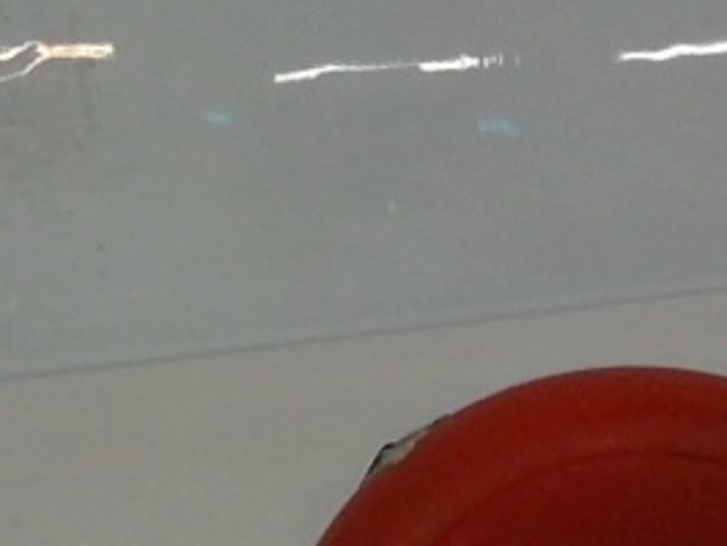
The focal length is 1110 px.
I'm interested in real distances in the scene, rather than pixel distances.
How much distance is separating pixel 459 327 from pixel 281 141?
0.544ft

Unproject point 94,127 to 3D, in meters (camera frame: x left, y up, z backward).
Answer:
(0.157, 0.087, -0.665)

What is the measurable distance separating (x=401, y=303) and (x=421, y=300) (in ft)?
0.043

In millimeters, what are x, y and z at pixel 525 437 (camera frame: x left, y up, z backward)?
(-10, -10, -69)

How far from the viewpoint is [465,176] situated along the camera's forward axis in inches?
27.93

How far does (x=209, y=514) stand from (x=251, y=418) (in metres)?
0.072

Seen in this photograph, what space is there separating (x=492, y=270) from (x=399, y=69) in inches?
5.81

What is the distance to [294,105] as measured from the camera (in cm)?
68.0

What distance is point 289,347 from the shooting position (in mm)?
703

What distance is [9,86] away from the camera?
25.62 inches

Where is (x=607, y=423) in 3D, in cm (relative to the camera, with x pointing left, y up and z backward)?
(-1.5, -0.9, -6.8)

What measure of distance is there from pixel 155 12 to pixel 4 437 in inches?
10.15

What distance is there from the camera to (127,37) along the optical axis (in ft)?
2.144

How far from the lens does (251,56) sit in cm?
66.8

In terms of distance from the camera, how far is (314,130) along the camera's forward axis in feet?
2.248

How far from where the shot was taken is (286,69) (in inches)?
26.51

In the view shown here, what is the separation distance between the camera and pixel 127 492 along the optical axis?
0.610 meters
